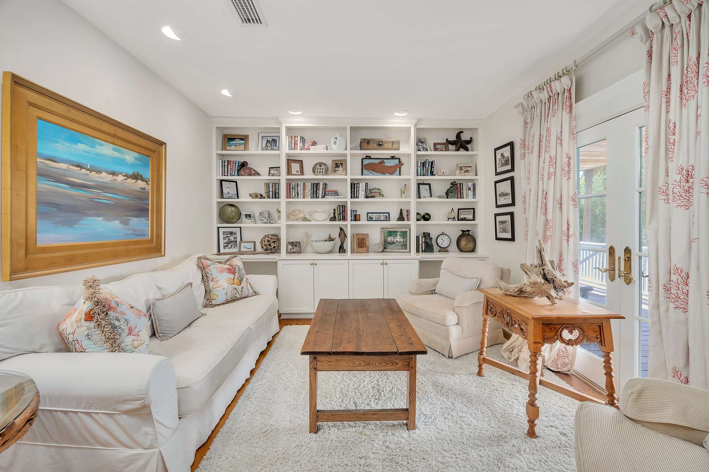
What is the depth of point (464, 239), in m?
4.055
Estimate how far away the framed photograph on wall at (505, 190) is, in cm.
343.8
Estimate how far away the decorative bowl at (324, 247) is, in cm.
404.7
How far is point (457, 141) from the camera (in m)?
4.062
